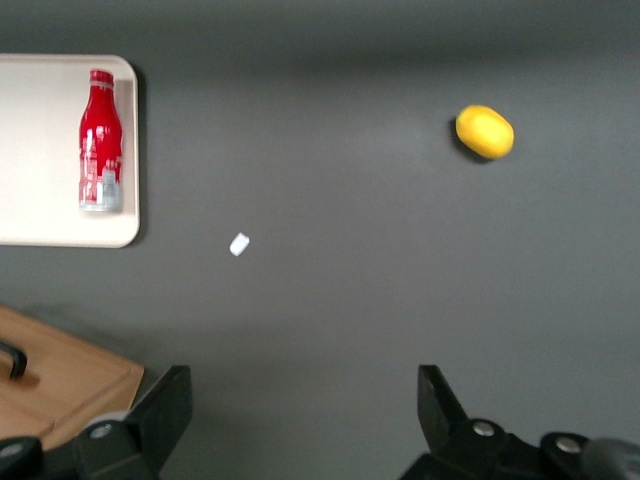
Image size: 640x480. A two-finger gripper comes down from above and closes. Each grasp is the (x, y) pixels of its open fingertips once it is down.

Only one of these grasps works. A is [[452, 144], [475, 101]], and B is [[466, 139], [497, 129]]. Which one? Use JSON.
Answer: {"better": "A", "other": "too_narrow"}

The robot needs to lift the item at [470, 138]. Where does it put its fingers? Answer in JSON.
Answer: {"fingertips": [[451, 145], [512, 123]]}

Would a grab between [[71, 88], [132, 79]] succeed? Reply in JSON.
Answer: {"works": false, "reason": "off_balance"}

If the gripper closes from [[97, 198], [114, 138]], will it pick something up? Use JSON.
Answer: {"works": false, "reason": "too_narrow"}

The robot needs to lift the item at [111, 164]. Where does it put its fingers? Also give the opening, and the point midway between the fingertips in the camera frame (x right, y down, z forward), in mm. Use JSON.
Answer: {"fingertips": [[75, 171], [136, 166]], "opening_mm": 89, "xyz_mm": [-310, -102, 543]}

